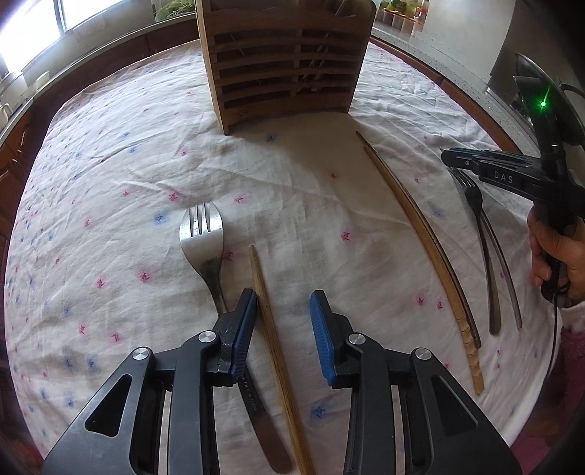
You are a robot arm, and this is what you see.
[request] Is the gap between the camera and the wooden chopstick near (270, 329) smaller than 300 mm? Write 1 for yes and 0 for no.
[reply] 1
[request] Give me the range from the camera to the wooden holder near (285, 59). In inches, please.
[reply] Around 5.6 in.
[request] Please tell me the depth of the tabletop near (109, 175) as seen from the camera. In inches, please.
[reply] Approximately 6.5 in.
